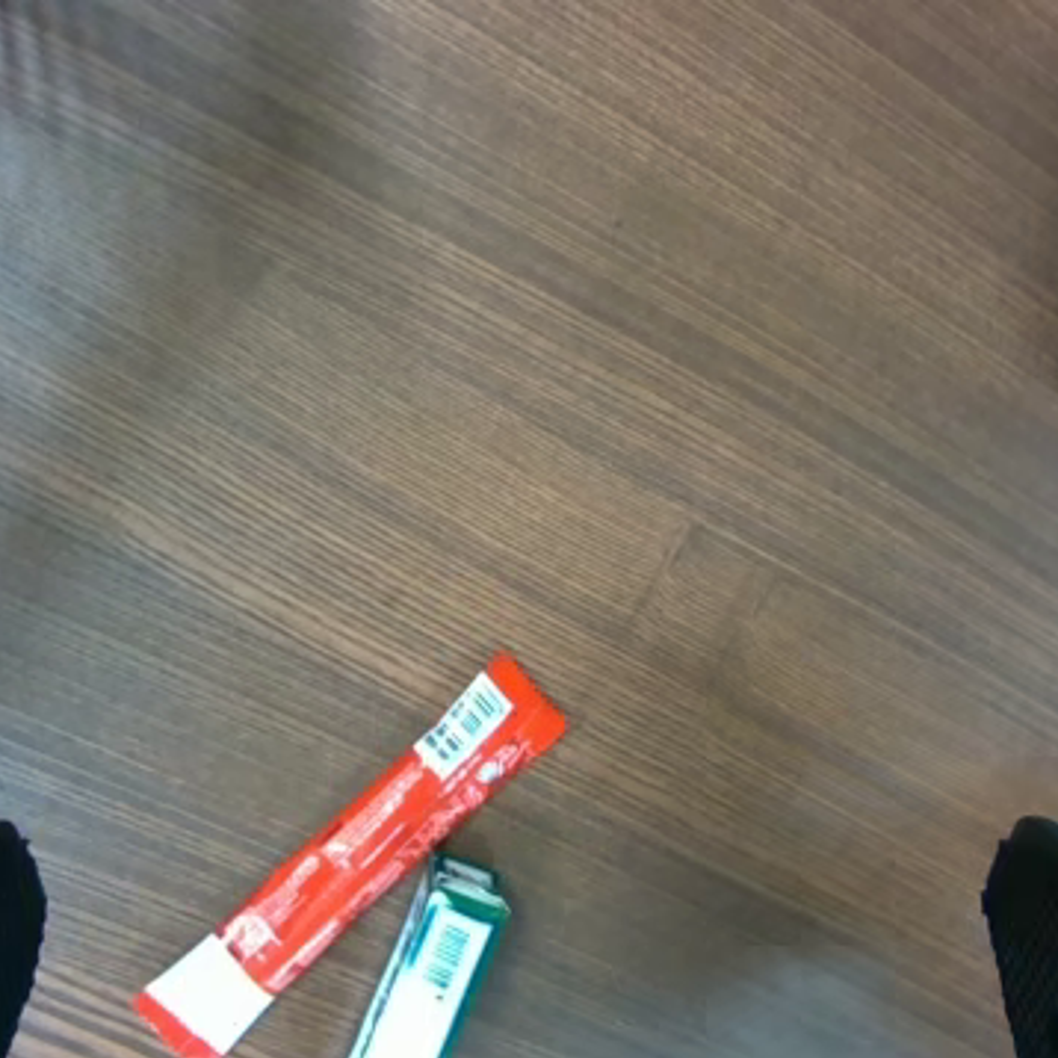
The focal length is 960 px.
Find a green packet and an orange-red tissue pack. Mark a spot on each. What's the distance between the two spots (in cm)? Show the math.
Green packet: pixel (462, 911), depth ≈ 28.2 cm
Orange-red tissue pack: pixel (500, 725), depth ≈ 31.6 cm
Gap across the image ≈ 4.9 cm
Depth gap = 31.6 − 28.2 = 3.4 cm
Straight-line distance = √(gap across the image² + depth gap²) = √(4.9² + 3.4²) = 6.0 cm
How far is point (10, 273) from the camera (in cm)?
28.8
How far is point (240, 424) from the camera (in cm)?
30.2
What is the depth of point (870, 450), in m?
0.350
